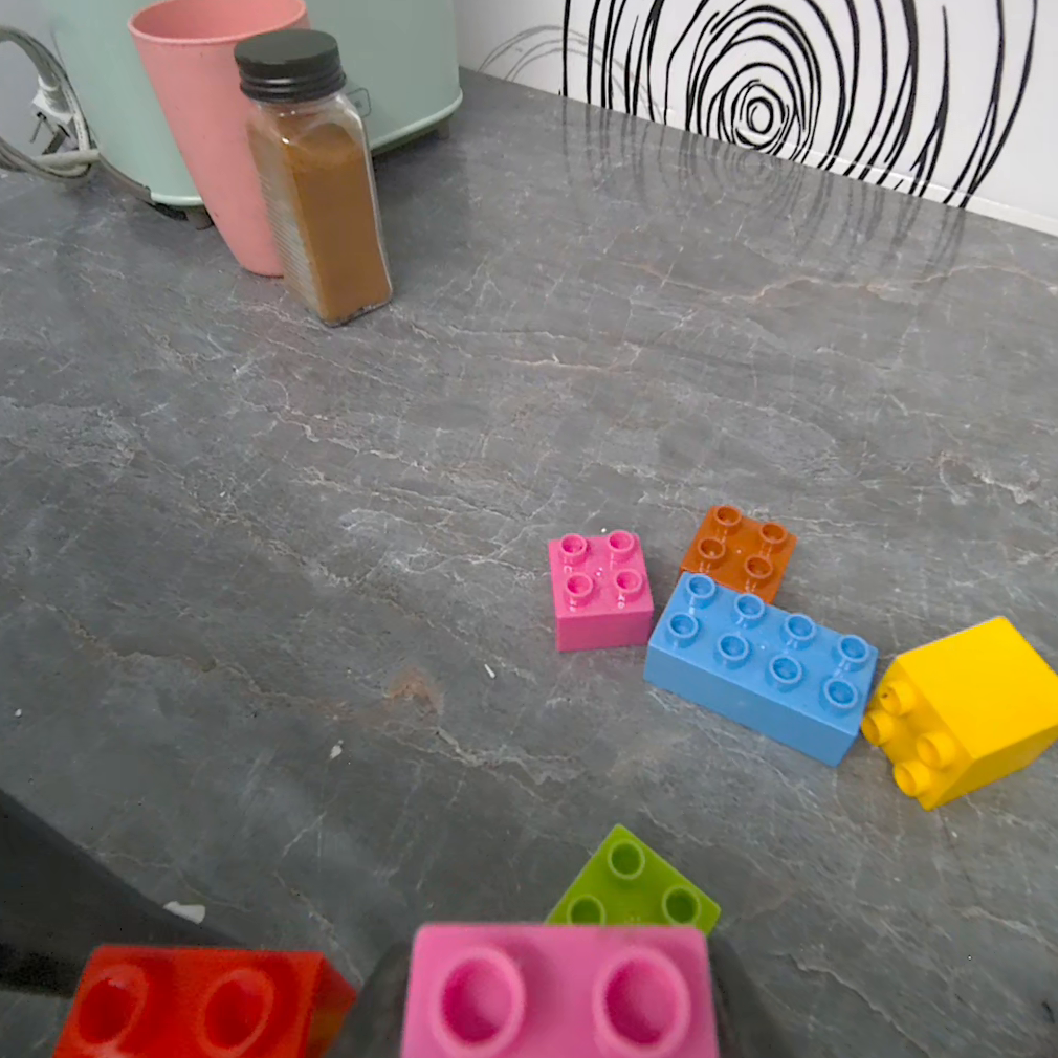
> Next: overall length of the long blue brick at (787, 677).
It comes to about 2.4 inches.
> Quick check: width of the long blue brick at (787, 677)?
I'd put it at 1.4 inches.
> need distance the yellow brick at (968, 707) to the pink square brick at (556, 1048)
About 6.5 inches, straight-line.
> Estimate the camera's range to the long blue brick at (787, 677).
Somewhere near 8.2 inches.
